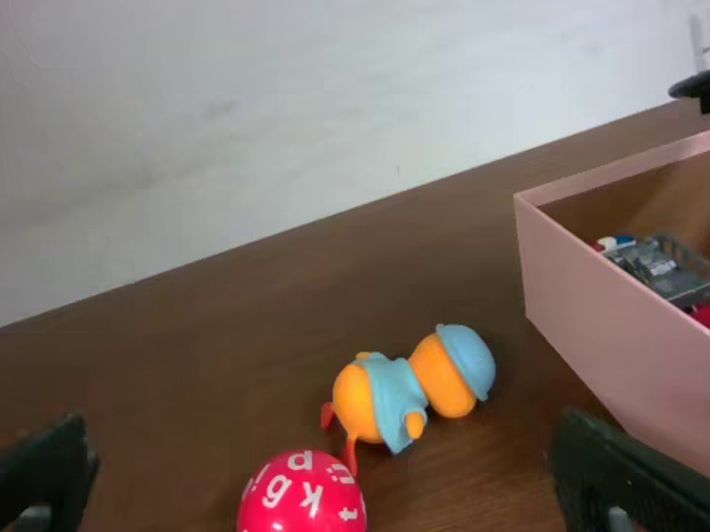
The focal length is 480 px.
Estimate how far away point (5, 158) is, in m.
0.553
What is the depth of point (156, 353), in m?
0.467
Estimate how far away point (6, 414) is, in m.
0.456
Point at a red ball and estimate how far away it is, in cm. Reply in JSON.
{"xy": [302, 495], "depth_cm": 21.3}
